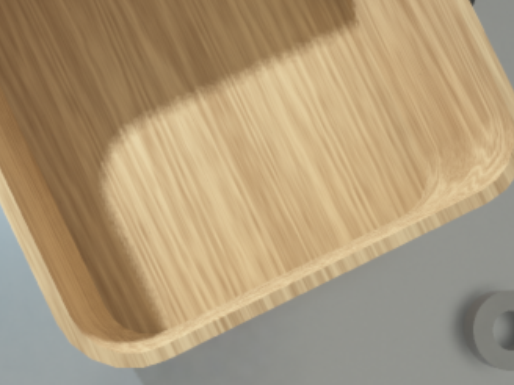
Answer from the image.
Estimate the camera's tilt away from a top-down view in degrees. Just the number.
10
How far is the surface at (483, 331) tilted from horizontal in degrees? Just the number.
0
